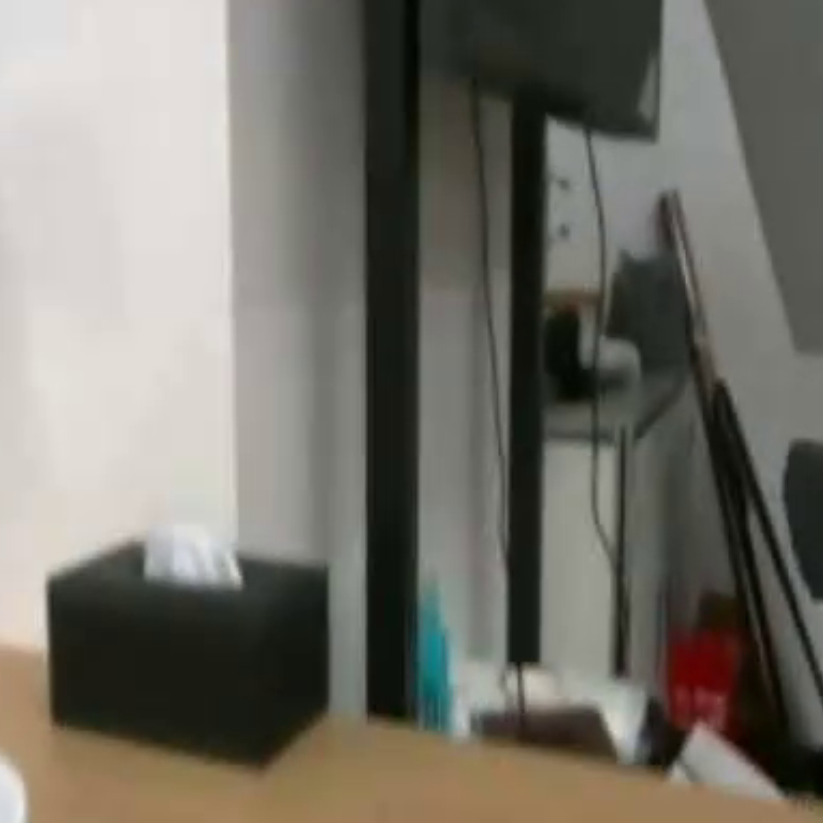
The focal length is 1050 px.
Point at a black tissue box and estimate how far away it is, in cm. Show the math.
Location: (220, 673)
Edge pixels: (48, 633), (327, 670)
Apparent size = sqrt((327 - 48)^2 + (670 - 633)^2) = 281 px
Physical size: about 22.2 cm
Distance from the camera = focal length * physical size / apparent size = 1050 * 22.2 / 281 = 83.0 cm
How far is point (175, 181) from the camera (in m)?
0.874
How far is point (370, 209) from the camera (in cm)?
92.1
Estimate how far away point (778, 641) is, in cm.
264.2
